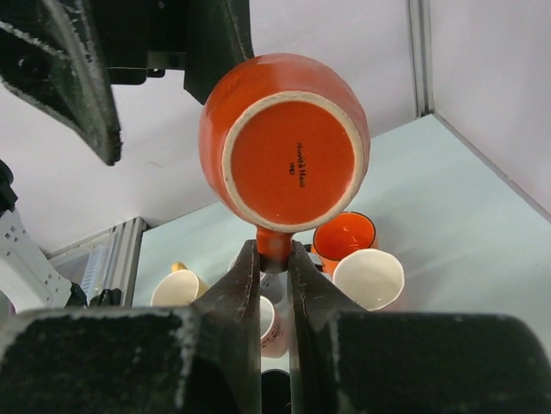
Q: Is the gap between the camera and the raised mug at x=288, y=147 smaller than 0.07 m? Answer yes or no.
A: No
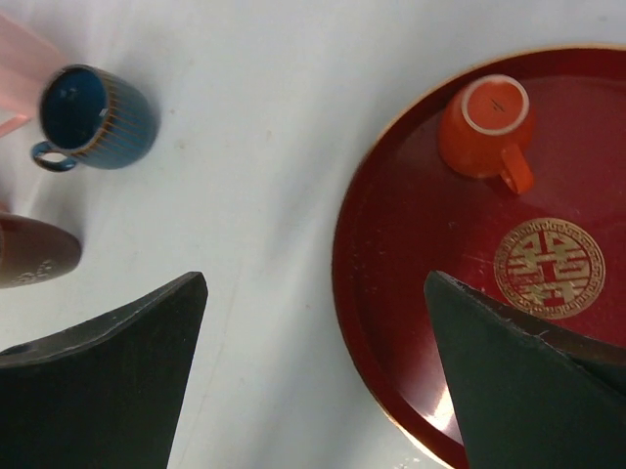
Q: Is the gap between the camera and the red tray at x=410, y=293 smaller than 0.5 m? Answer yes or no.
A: Yes
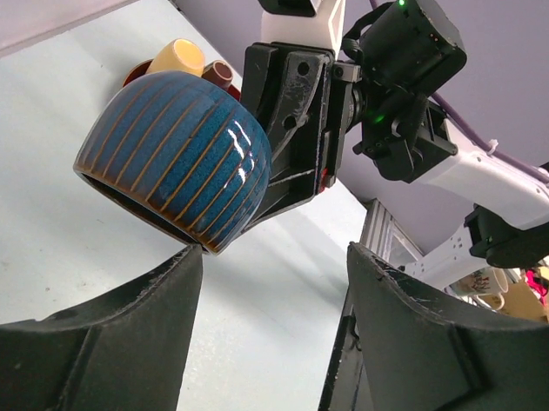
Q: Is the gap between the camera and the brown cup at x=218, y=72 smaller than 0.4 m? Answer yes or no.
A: No
